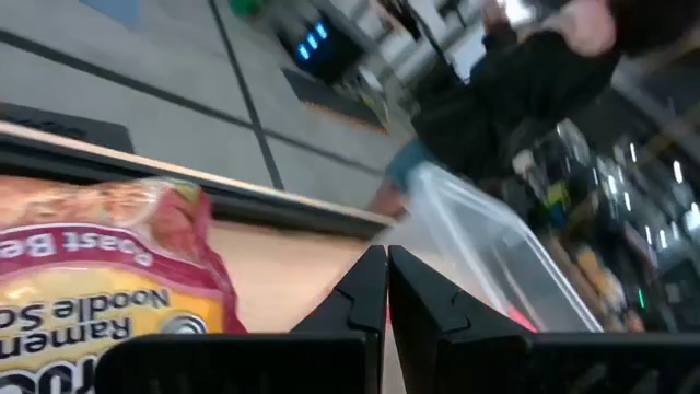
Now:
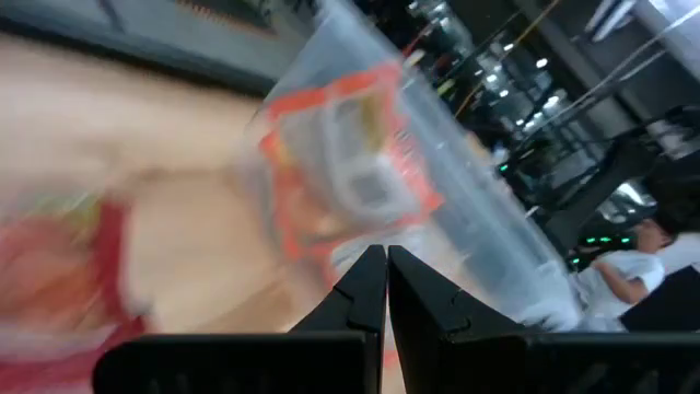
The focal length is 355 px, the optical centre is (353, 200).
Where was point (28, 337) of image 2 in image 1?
out of view
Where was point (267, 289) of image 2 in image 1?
out of view
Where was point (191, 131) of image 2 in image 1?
[279, 291]
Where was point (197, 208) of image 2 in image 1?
out of view
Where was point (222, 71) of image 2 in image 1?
[324, 214]
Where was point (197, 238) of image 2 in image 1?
out of view
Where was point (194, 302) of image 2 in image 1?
out of view
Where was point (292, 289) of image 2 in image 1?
out of view
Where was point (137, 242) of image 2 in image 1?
out of view
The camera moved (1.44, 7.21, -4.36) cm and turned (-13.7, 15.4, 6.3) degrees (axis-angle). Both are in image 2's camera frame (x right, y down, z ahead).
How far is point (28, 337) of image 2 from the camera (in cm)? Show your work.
Match in image 1: out of view, so can't triangulate
Estimated depth ≈ 13.4 cm
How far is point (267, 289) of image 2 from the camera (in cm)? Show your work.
Match in image 1: out of view, so can't triangulate
Estimated depth ≈ 24.5 cm
